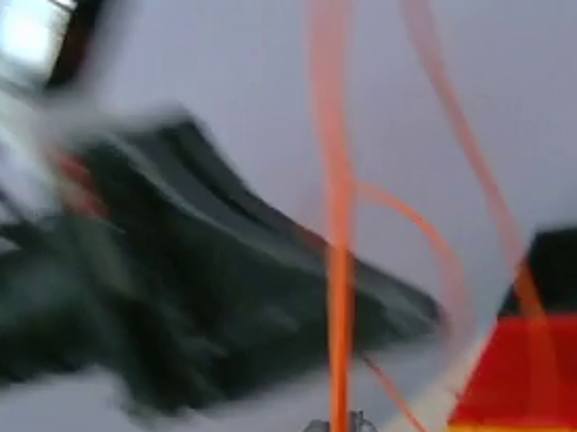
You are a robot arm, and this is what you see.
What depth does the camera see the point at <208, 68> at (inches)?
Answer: Roughly 29.9 in
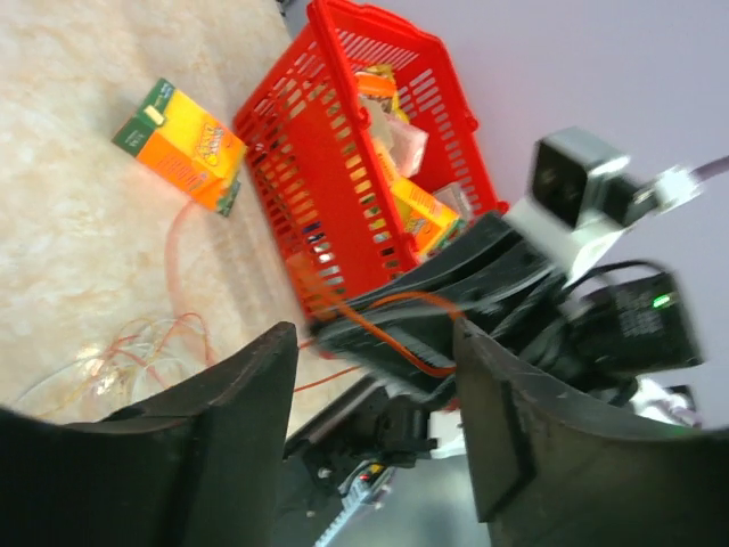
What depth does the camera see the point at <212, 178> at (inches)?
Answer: Roughly 21.0 in
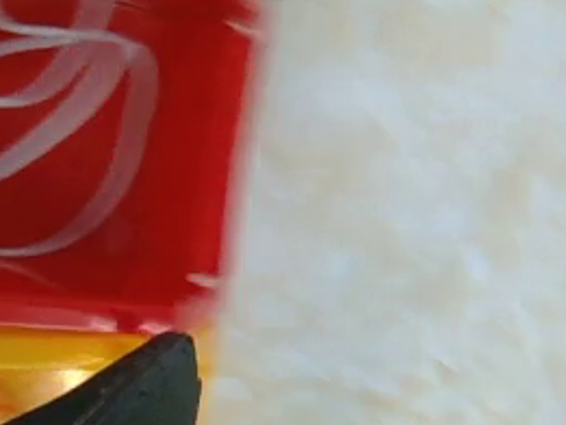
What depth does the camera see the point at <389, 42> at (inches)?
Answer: Roughly 15.5 in
